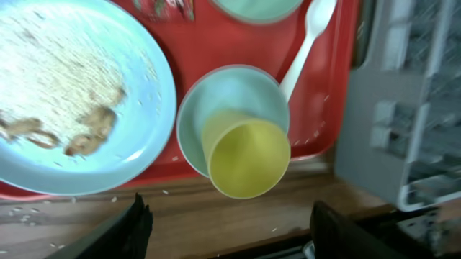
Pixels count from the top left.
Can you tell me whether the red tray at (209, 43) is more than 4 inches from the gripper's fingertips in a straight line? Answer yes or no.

Yes.

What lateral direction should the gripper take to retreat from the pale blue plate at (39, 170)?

Right.

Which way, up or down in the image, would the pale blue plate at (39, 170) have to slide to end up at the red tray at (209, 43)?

Up.

